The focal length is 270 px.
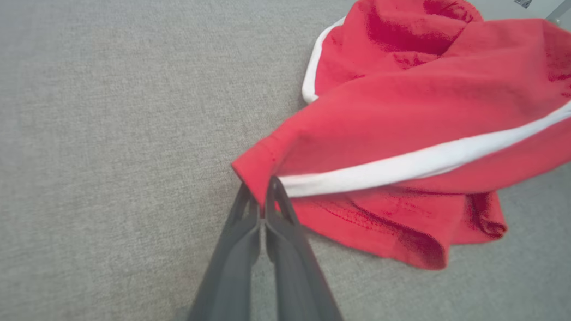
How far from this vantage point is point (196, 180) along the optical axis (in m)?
0.132

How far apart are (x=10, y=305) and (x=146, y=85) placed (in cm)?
12.1

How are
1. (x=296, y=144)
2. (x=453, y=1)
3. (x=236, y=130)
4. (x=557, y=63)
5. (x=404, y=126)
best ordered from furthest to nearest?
1. (x=453, y=1)
2. (x=557, y=63)
3. (x=236, y=130)
4. (x=404, y=126)
5. (x=296, y=144)

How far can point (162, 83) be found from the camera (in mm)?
159

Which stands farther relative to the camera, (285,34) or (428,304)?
(285,34)

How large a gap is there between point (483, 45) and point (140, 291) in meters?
0.255

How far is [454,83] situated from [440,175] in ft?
0.164

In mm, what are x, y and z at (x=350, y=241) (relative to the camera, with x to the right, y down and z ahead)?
(33, 41, 136)

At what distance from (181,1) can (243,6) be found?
2.04 inches

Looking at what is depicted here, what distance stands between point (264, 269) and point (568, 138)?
0.210 metres

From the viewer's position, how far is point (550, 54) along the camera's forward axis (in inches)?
7.80

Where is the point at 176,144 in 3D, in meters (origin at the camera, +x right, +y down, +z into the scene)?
(-0.058, -0.008, 0.139)

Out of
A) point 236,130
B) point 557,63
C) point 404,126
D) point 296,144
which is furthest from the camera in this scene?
point 557,63

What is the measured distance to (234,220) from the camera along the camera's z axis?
0.266ft

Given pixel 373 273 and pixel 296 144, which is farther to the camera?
pixel 373 273

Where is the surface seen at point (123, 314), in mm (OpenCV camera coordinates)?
(-63, 61, 98)

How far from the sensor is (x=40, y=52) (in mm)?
150

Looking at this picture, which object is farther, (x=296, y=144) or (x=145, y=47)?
(x=145, y=47)

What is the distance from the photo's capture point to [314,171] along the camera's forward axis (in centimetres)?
12.1

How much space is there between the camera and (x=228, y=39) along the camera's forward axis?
19.7 cm

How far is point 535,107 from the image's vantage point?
16.2 cm

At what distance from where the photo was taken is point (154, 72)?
0.531ft

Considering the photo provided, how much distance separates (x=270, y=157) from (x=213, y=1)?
7.48 inches
